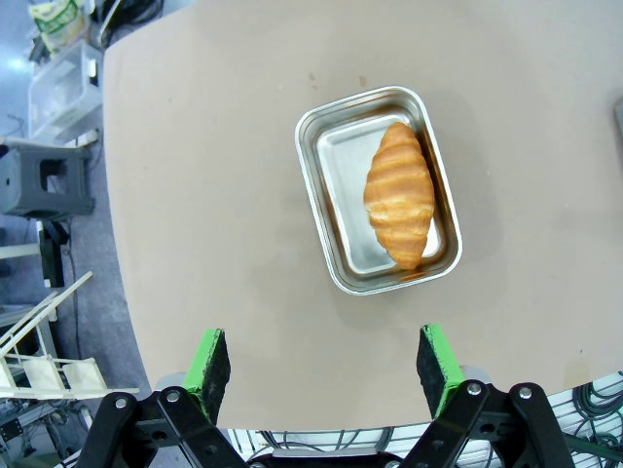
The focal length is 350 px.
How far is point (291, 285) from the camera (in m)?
0.40
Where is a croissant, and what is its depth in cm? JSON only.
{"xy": [399, 194], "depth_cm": 32.3}
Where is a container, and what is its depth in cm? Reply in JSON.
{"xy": [338, 136], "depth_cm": 37.2}
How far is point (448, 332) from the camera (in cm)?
36.5
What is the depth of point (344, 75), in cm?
36.9
